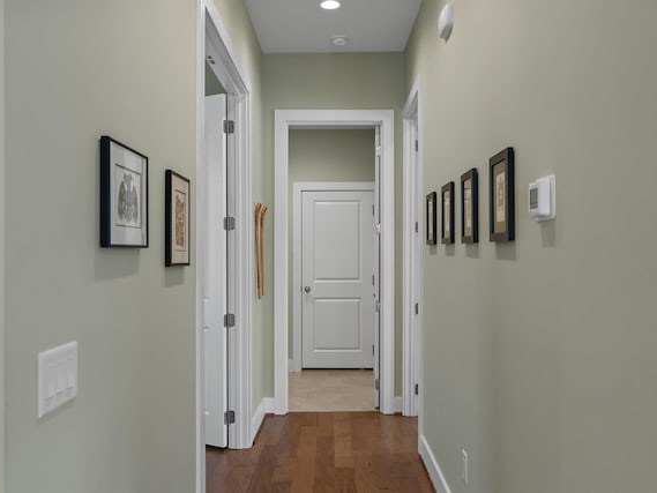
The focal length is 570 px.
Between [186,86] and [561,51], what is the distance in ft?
4.45

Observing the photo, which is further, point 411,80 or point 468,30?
point 411,80

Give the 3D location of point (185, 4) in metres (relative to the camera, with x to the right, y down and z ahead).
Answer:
(-0.54, -0.92, 2.16)

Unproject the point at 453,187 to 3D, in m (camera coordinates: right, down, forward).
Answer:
(0.59, -0.28, 2.66)

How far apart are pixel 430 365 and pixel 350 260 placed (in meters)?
3.06

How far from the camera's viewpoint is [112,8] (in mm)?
1473

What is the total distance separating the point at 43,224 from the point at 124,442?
0.72 m

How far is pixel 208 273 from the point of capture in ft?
11.9

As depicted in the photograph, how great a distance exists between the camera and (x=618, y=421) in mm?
1127

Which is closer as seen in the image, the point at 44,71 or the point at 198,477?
the point at 44,71

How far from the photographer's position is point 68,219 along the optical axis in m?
1.22

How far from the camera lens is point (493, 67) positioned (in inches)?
78.7

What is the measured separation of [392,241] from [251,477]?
79.6 inches

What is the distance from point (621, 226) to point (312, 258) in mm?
5228

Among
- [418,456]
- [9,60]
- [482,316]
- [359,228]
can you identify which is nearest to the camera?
[9,60]

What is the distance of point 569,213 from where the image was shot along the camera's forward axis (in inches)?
53.2

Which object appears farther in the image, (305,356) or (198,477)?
(305,356)

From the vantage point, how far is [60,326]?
1.18 meters

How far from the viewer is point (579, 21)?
1.29 m

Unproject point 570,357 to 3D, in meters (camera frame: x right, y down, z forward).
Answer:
(0.58, 0.27, 1.35)

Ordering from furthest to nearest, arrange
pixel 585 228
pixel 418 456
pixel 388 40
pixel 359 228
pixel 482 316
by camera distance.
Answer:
pixel 359 228 > pixel 388 40 > pixel 418 456 > pixel 482 316 > pixel 585 228

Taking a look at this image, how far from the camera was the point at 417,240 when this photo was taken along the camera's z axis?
4.32m

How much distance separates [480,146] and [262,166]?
96.5 inches
